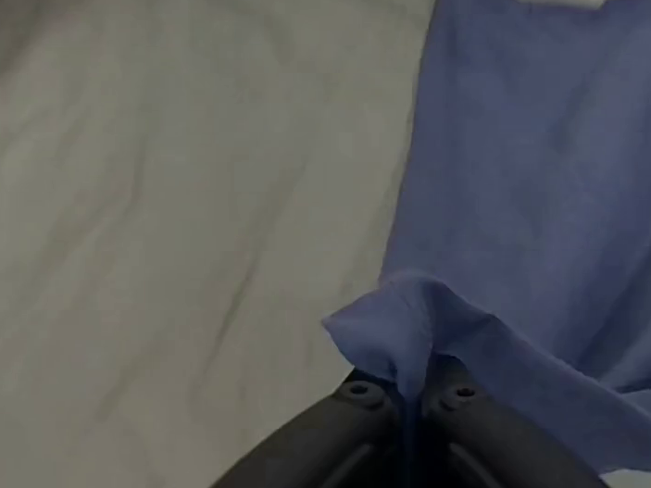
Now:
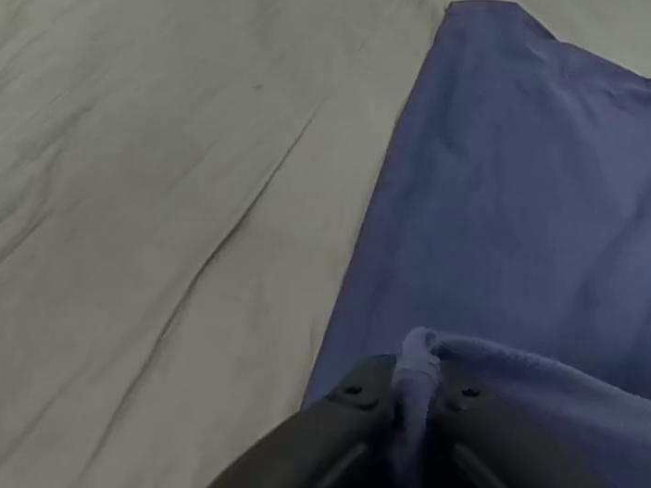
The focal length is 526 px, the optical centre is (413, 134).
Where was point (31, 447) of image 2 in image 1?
[155, 372]
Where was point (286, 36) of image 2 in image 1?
[303, 54]
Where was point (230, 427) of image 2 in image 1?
[327, 309]
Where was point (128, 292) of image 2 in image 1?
[222, 237]
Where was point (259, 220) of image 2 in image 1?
[317, 168]
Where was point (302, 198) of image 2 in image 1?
[346, 147]
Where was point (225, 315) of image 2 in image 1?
[306, 233]
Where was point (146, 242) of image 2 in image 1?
[230, 201]
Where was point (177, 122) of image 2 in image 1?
[234, 122]
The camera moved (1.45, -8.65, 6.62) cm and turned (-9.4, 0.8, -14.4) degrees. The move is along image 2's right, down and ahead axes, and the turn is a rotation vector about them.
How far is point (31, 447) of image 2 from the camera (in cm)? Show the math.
In image 1: (155, 372)
Lens distortion: too large to triangulate
Estimated depth ≈ 15.3 cm
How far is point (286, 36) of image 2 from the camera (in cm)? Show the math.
In image 1: (303, 54)
Lens distortion: small
Without the rotation = (303, 54) rotated by (9.4, -0.8, 14.4) degrees = (326, -64)
Parallax in y = -64 − 36 = -100 px
Pixels from centre = -64 − 134 = -198 px
Depth = (focal length × move down − pixels from centre × move ahead) ÷ parallax = (526 × (-8.65) − (-198) × 6.62) ÷ (-100) = (-4549.9 − (-1310.76)) ÷ (-100) = -3239.14 ÷ (-100) = 32.4 cm
